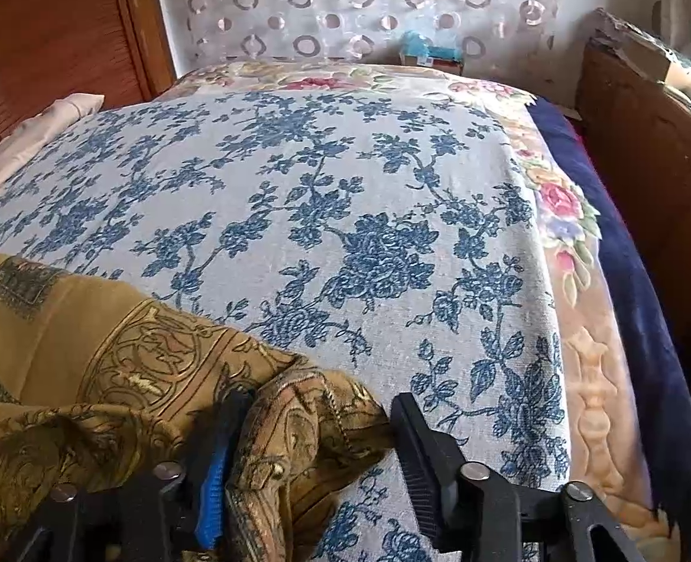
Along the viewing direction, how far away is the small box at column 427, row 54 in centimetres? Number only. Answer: 151.6
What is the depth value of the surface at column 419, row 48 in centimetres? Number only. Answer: 153.6
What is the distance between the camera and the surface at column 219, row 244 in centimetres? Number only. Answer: 21.5
